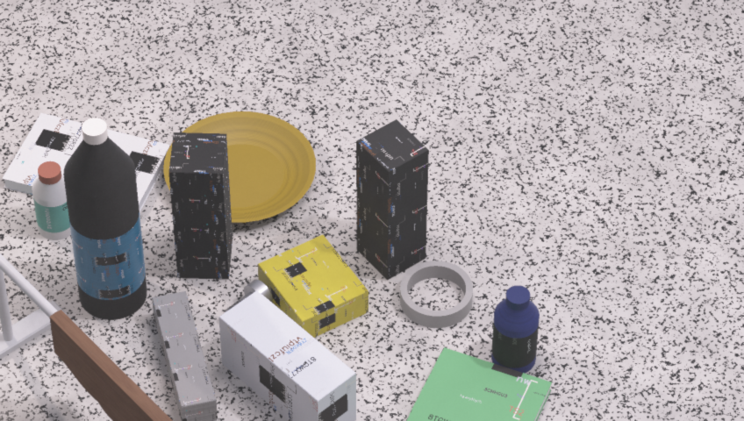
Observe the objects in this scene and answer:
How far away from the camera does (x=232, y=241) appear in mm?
3317

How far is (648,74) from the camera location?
3.53 m

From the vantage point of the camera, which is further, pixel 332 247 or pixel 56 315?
pixel 332 247

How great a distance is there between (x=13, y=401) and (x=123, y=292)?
0.641 feet

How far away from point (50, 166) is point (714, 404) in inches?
35.58

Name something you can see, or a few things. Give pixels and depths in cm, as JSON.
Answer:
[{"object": "box", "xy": [201, 205], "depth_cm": 316.7}]

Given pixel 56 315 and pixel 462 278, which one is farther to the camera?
pixel 462 278

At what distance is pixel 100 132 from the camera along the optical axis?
9.905 ft

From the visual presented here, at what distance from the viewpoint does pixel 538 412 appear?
3119mm

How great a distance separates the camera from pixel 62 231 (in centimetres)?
330.9

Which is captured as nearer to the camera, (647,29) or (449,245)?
(449,245)

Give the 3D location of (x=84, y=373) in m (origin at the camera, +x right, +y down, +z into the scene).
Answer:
(-0.342, 0.194, 2.994)

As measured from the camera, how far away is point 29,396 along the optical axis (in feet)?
10.31

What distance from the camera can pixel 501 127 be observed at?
3459 mm

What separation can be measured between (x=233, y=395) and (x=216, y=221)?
0.731ft

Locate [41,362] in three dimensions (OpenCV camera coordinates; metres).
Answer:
(-0.418, 0.192, 3.179)

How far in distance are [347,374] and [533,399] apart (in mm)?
244

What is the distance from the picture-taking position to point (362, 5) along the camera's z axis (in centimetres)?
362.2
